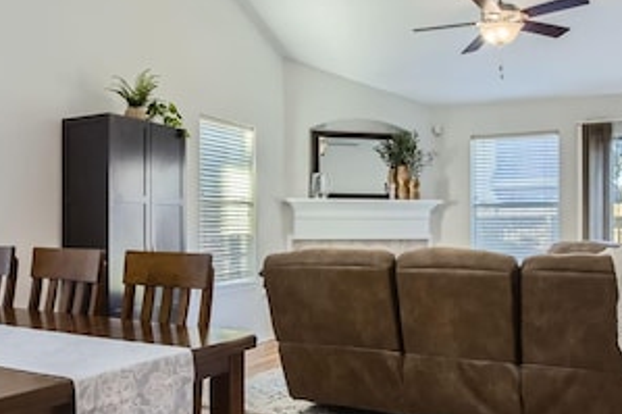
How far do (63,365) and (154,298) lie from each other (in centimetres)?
85

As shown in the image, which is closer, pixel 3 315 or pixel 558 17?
pixel 3 315

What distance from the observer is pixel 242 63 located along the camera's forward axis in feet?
19.9

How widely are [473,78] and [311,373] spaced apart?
4.05 m

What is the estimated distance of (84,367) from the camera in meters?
1.65

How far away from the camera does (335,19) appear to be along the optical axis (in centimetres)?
598

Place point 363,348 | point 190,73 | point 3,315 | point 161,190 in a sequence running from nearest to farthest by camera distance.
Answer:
point 3,315, point 363,348, point 161,190, point 190,73

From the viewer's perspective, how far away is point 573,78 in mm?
6633

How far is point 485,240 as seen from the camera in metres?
7.51

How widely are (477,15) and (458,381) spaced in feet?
11.3

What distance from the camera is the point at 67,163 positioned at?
4.26m

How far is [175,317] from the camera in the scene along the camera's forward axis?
8.13 feet

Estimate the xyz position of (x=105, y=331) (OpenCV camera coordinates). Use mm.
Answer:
(-690, 418, 2179)

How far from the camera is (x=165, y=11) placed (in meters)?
5.17

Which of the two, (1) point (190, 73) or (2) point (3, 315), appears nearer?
(2) point (3, 315)

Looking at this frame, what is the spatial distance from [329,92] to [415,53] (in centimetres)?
107

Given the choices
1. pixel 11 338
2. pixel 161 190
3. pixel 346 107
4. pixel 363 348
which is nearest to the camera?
pixel 11 338

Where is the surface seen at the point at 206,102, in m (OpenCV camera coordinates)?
(-0.88, -0.87, 5.60)

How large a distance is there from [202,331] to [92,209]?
7.20ft

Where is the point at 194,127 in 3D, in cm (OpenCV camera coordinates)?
(-96, -64, 543)

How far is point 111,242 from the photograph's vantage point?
4.09 meters

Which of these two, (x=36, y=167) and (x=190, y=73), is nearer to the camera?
(x=36, y=167)

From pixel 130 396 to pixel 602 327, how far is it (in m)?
2.25
